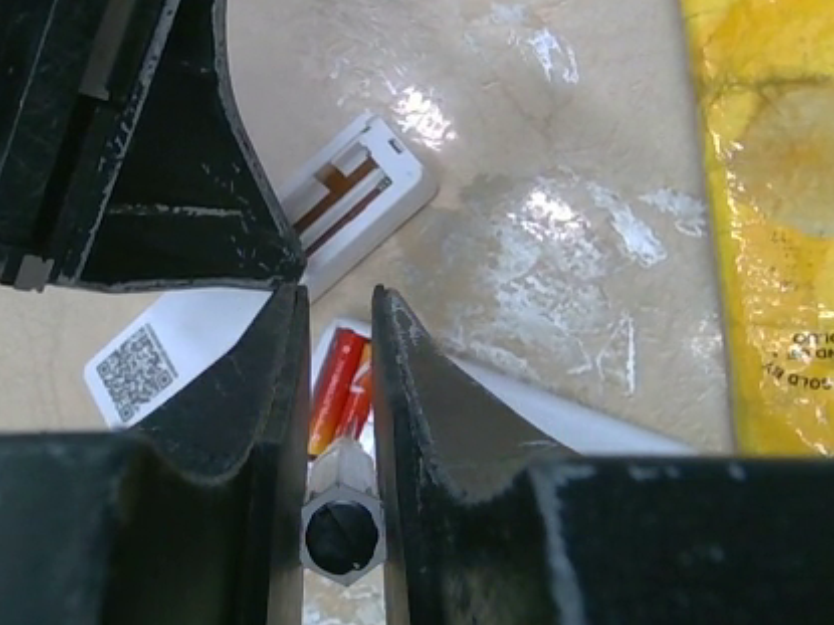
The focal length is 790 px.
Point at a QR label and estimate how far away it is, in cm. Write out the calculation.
Location: (137, 372)
Edge pixels: (108, 396), (163, 348)
Size in the image = sqrt((163 - 108)^2 + (396 - 348)^2) = 73 px
Physical size: about 2.8 cm
Distance = focal length * physical size / size in the image = 790 * 2.8 / 73 = 30.3 cm
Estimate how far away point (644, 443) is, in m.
0.237
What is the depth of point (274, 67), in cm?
32.7
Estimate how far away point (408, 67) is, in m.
0.303
